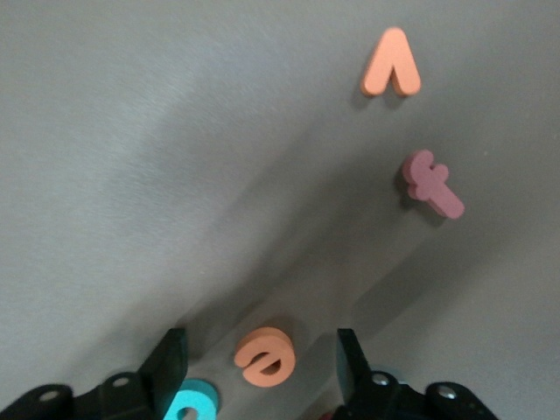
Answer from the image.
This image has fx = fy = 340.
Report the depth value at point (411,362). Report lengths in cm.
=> 16.5cm.
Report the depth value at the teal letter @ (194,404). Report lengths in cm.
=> 15.0cm.
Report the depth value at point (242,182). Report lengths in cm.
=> 14.2cm.
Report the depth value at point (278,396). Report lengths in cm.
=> 16.1cm.
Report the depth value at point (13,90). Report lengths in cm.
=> 12.8cm.
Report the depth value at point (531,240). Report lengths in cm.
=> 15.9cm.
